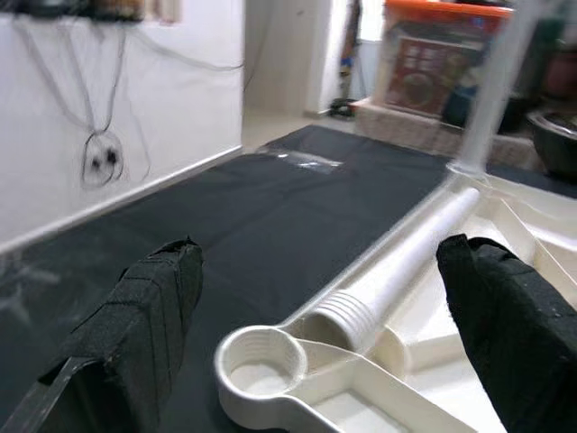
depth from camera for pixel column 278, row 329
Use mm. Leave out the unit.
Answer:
234
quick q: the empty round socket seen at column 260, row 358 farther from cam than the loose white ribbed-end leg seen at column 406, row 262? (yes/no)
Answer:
No.
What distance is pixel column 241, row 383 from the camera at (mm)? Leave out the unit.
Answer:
216
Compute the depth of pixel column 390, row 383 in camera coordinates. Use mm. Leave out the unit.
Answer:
217
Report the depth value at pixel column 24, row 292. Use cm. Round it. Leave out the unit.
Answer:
30
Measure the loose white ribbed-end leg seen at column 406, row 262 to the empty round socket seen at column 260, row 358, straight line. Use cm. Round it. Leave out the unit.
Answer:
17
